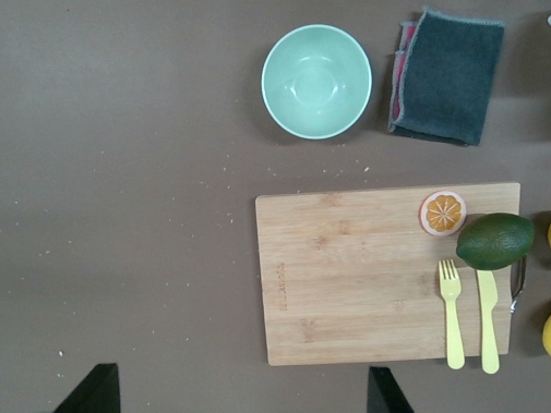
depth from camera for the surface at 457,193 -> Approx. 521 millimetres
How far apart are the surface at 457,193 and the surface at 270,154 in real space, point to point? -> Approx. 238 millimetres
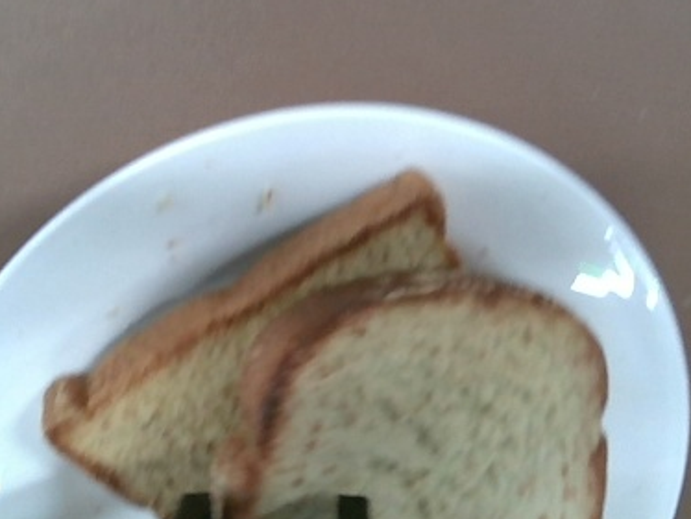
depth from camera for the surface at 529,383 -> Approx. 181 millimetres
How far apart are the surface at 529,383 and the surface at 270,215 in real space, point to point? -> Approx. 79 millimetres
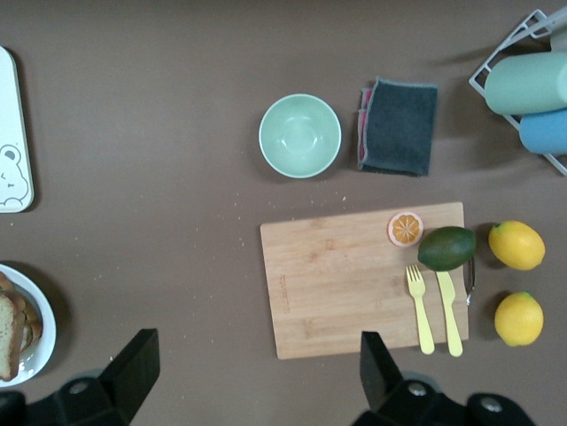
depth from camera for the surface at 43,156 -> Approx. 567 millimetres
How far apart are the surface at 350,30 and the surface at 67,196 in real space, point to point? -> Approx. 536 millimetres
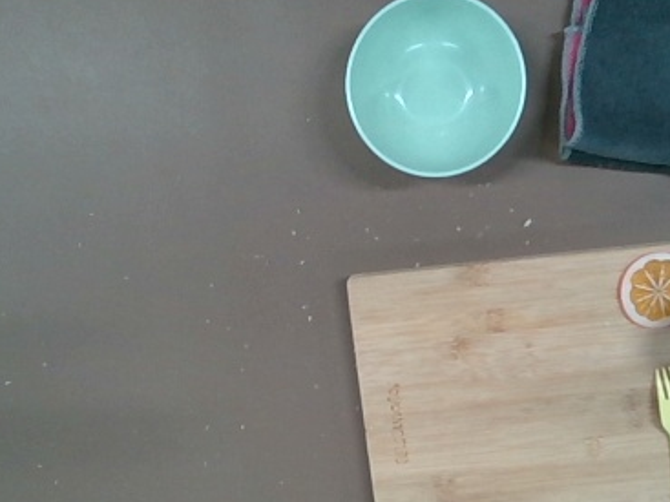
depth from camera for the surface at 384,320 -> Approx. 540 millimetres
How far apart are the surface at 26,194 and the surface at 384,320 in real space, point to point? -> Approx. 294 millimetres
